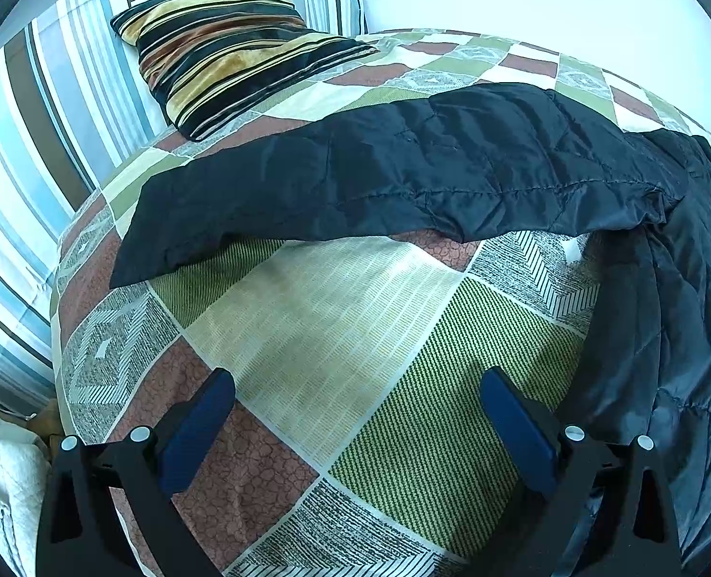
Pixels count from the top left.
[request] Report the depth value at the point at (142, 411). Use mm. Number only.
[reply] 112
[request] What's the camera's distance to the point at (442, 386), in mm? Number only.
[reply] 106
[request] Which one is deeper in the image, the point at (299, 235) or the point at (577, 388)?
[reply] point at (299, 235)
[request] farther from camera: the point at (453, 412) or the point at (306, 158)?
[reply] point at (306, 158)
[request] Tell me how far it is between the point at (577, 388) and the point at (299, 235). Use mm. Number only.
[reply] 143
